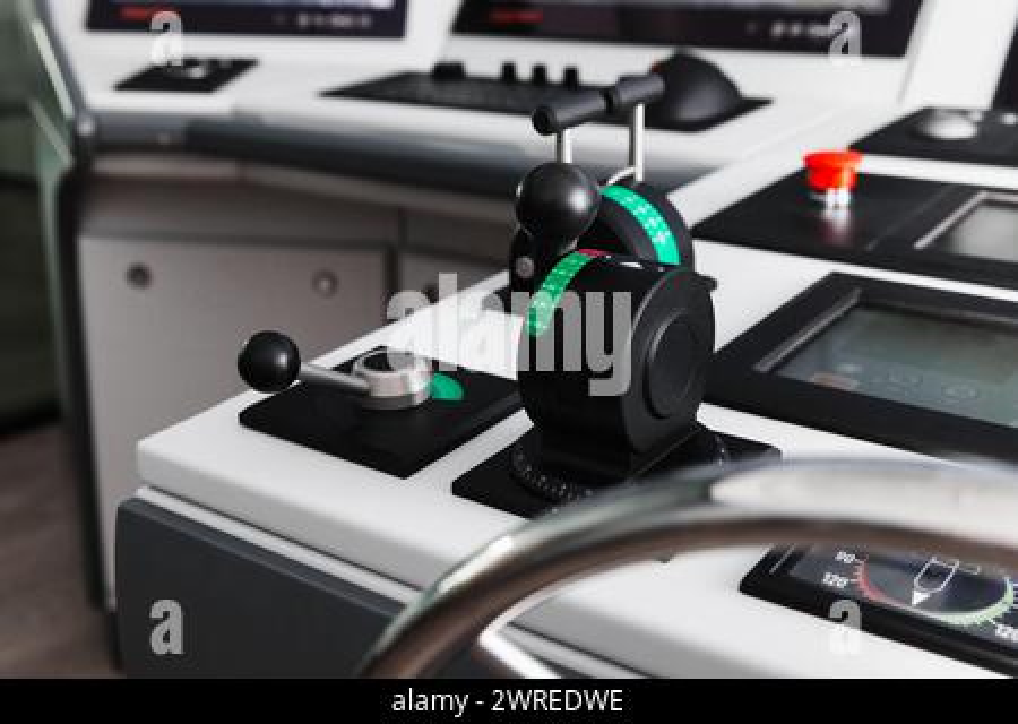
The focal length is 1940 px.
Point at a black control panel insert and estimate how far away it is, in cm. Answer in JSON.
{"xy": [541, 89], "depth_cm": 244.5}
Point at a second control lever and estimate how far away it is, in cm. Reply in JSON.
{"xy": [360, 383], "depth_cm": 132.8}
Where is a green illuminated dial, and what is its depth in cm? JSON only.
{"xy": [555, 290], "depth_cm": 121.4}
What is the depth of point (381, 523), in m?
1.24
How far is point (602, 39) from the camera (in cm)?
260.7
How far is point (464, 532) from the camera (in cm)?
122.0
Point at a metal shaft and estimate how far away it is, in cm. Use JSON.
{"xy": [639, 141], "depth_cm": 155.5}
